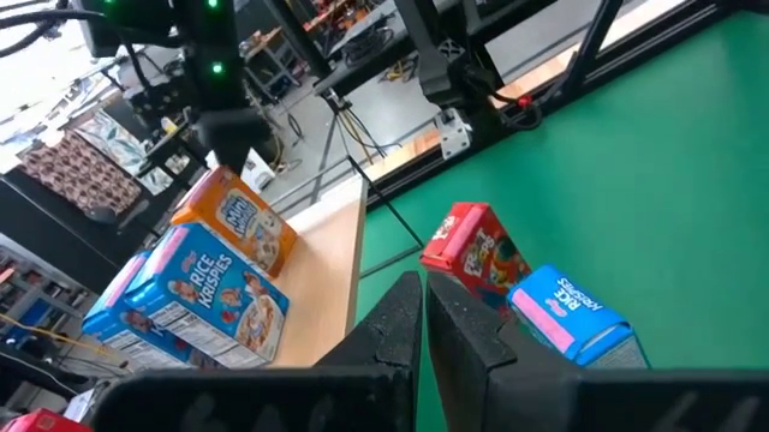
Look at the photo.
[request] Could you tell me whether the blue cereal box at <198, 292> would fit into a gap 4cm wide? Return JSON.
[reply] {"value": false}
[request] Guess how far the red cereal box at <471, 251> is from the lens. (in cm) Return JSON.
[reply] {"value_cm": 34.6}
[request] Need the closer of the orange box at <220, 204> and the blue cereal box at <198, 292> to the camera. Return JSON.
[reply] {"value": "blue cereal box"}
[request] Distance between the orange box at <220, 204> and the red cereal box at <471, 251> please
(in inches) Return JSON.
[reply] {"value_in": 10.5}
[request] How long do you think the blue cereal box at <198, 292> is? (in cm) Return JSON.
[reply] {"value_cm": 12.9}
